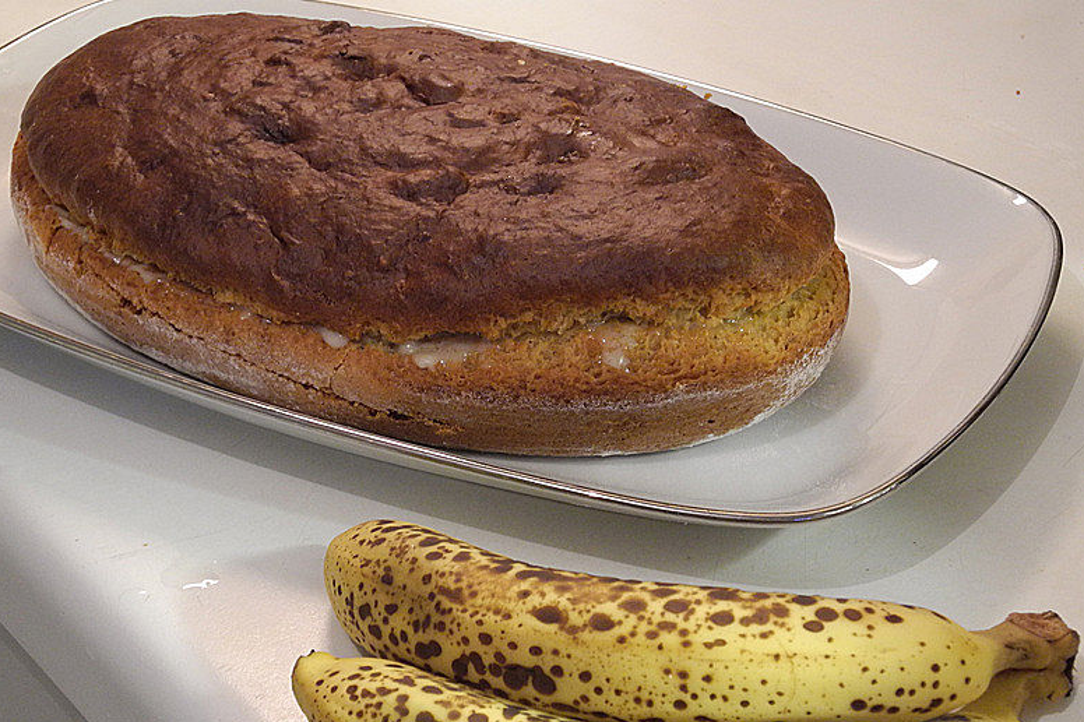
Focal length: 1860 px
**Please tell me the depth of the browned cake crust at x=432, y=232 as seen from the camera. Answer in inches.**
22.3 in

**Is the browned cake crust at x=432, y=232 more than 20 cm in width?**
no

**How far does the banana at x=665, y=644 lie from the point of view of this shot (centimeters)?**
46.0 cm

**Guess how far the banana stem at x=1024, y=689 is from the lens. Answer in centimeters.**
50.6 cm

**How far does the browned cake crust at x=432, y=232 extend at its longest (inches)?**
10.4 in

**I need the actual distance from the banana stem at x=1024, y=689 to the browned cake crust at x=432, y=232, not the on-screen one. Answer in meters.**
0.218 m

